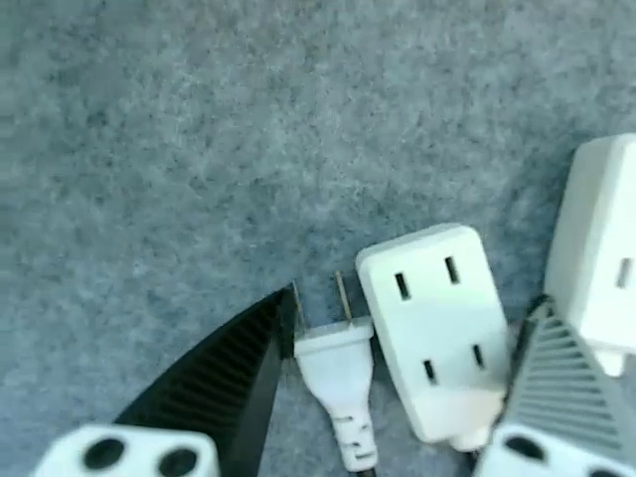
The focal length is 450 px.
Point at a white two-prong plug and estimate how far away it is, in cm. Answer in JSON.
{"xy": [332, 353], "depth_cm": 11.5}
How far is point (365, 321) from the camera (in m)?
0.120
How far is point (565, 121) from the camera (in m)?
0.120
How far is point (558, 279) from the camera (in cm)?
11.4
